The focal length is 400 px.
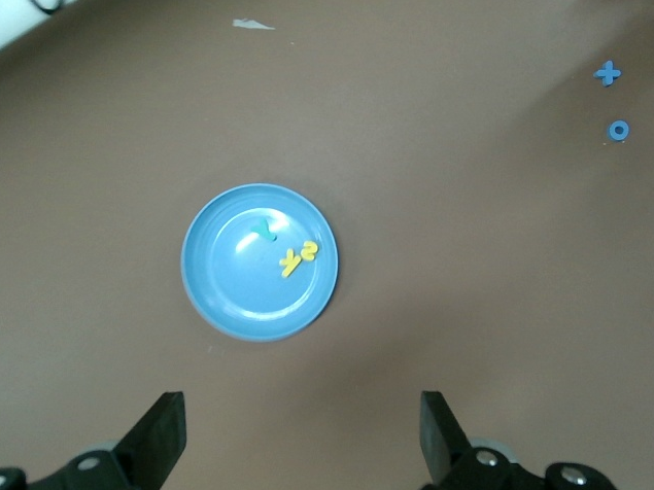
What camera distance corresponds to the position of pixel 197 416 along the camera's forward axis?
53.1cm

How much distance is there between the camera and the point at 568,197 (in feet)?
1.696

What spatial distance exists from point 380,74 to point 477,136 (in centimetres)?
15.0

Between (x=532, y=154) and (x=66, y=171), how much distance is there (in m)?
0.616

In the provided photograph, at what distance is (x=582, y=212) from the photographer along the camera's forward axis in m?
0.517

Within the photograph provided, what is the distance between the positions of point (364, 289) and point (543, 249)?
0.241m

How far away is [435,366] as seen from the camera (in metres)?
0.523

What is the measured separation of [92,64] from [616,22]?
2.248 feet

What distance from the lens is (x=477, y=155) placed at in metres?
0.518

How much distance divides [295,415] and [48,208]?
0.429 meters

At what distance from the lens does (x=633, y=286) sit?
1.696 ft

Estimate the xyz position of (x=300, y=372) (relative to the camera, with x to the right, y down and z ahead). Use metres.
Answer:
(-0.036, 0.169, 0.527)

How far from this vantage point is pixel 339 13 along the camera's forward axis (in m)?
0.519

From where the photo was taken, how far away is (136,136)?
527 millimetres

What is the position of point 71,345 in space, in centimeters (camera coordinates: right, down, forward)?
(-34.4, 13.5, 53.3)

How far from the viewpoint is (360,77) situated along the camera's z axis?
1.705ft

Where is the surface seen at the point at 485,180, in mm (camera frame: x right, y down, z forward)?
(207, -84, 519)

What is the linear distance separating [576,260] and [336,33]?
1.420 feet
